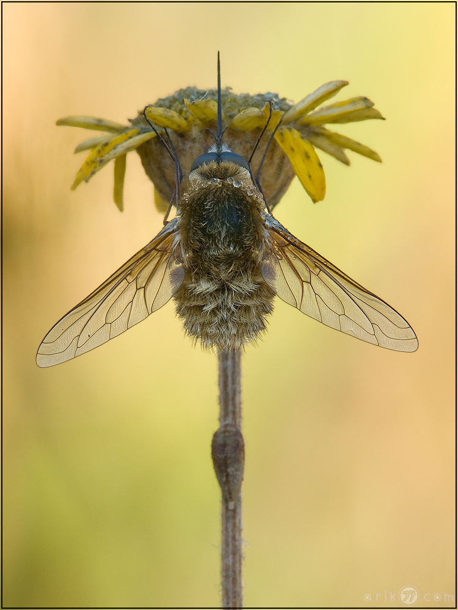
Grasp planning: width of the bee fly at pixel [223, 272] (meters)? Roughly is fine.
approx. 0.02 m
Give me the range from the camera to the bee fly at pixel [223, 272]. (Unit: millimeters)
approx. 46 mm
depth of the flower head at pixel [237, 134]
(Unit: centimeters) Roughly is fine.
approx. 5 cm
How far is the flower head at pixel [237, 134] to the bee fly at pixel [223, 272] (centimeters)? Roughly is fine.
approx. 1 cm
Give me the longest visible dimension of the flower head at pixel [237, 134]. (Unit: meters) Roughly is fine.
approx. 0.02 m
